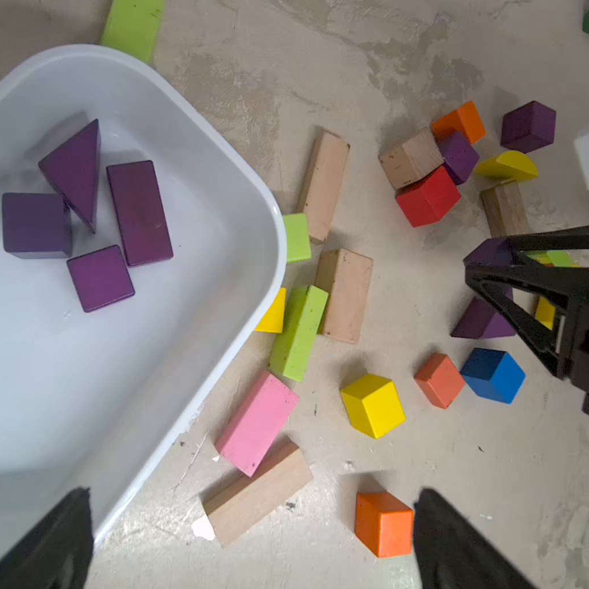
> Compare the purple cube at (34, 213) and the green block at (290, 356): which one is farther from the gripper's fingertips? Answer in JSON.
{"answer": "purple cube"}
> Relative to the gripper, is the yellow cube at (374, 408) on the left side? Answer in JSON.
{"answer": false}
> If the gripper travels 3.7 in the way it's pointing, do its fingertips pass the point level with the yellow cube at (374, 408)? Answer in JSON.
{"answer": false}
